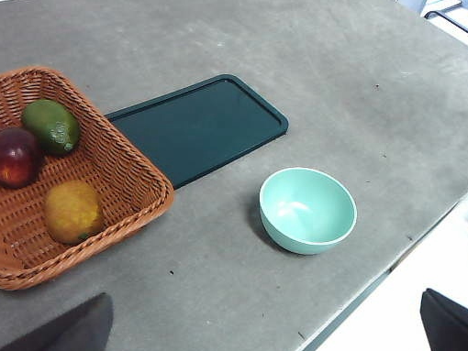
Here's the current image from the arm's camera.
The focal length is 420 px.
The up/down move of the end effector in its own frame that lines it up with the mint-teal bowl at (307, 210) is 13.0 centimetres down.
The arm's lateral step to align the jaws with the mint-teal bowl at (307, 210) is 5.1 centimetres right.
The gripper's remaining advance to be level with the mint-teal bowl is 40.2 centimetres.
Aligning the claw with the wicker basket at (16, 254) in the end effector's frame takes 26.1 centimetres left and 13.1 centimetres down.
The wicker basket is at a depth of 43.2 centimetres.
